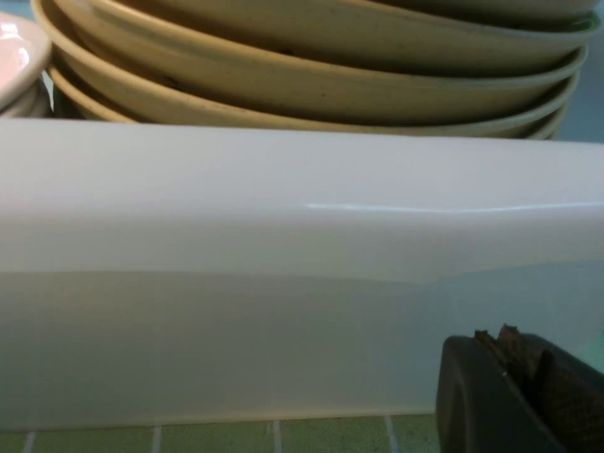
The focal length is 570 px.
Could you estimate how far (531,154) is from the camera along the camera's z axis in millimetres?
160

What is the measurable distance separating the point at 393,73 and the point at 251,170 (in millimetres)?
61

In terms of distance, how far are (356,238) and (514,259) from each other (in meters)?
0.048

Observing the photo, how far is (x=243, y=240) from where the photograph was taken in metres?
0.135

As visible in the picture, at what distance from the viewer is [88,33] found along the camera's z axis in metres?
0.186

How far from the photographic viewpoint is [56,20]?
0.198 metres

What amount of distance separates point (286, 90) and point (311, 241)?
0.055 meters

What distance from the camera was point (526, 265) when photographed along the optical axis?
16.2cm

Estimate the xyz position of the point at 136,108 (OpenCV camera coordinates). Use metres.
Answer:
(-0.055, -0.039, 0.186)

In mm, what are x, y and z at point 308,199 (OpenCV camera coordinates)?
(2, -6, 134)

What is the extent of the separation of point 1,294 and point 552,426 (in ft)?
0.404

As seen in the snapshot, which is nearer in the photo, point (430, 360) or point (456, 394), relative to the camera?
point (456, 394)

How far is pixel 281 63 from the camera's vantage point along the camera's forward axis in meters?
0.165

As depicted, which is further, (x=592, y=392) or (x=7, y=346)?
(x=7, y=346)

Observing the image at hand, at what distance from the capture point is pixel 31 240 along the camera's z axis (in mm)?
124

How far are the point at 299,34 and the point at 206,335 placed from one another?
0.091m

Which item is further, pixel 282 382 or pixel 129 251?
pixel 282 382

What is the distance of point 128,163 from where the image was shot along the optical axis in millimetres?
130

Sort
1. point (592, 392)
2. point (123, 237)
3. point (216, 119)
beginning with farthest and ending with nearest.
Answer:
1. point (216, 119)
2. point (123, 237)
3. point (592, 392)

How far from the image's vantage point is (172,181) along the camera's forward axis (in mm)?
129

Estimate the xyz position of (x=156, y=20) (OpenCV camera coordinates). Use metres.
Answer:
(-0.043, -0.060, 0.166)

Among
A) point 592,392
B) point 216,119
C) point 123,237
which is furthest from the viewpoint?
point 216,119

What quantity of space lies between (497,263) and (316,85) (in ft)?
0.237
